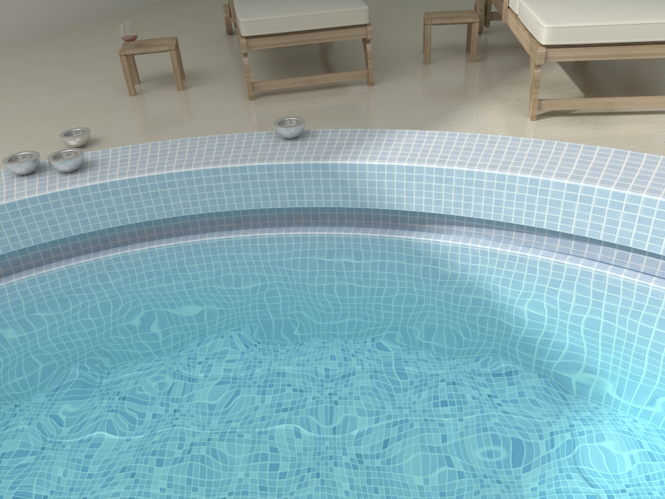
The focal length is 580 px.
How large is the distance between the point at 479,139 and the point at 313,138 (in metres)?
0.69

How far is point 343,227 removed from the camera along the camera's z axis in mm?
2502

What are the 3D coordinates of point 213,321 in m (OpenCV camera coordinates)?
(-0.42, 0.25, 2.01)

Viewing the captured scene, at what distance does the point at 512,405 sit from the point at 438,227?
974 millimetres

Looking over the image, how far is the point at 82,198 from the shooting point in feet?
7.40

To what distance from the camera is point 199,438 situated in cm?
159

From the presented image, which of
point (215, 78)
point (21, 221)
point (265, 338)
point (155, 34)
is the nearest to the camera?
point (265, 338)

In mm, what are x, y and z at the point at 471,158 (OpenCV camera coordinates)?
(536, -351, 2216)

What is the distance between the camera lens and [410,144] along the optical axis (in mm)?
2362

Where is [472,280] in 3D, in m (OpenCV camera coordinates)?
(0.52, 0.11, 2.12)

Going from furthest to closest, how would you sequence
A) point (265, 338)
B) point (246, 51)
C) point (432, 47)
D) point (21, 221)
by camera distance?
1. point (432, 47)
2. point (246, 51)
3. point (21, 221)
4. point (265, 338)

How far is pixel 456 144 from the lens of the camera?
233 centimetres

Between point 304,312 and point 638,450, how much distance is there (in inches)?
42.5

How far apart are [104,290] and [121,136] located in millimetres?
985

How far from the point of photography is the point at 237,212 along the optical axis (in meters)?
2.53

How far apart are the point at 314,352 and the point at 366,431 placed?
1.16 ft

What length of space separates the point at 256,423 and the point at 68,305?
0.97 metres

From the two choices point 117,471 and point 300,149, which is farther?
point 300,149

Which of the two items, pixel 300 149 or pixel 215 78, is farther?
pixel 215 78

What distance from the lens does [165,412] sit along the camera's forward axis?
168 cm

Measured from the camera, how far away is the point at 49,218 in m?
2.25

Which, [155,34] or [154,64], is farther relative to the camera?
[155,34]

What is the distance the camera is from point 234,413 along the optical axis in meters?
1.66
